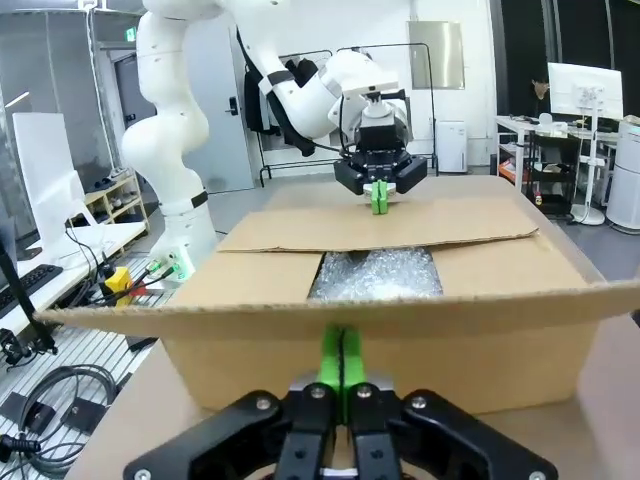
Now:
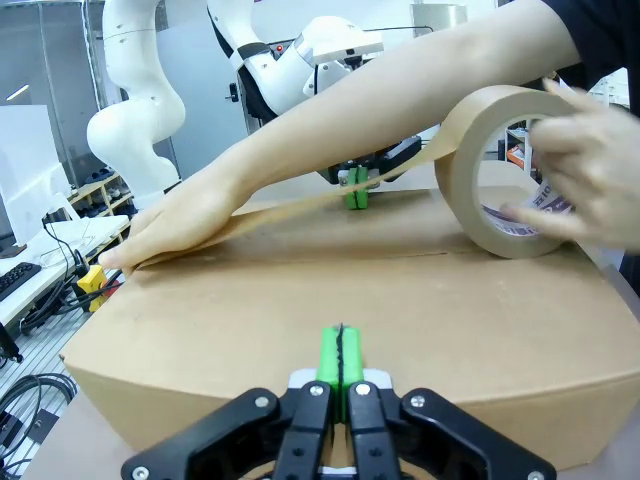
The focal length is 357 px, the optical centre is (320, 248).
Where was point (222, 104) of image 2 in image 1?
[223, 117]
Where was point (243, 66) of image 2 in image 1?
[271, 91]
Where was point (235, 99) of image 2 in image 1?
[234, 113]
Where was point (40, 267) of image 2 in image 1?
[62, 269]
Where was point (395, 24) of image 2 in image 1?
[392, 41]
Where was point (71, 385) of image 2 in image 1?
[106, 373]
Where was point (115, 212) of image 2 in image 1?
[116, 221]
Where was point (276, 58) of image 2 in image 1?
[300, 85]
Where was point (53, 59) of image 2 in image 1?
[58, 68]
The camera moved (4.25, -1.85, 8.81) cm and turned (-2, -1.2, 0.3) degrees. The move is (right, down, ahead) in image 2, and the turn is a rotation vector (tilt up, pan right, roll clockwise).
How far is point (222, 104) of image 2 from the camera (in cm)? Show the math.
In image 1: (223, 117)
Lens distortion: too large to triangulate
Depth ≈ 353.2 cm
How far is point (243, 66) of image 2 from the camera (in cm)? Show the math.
In image 1: (271, 91)
Lens distortion: too large to triangulate
Depth ≈ 50.6 cm
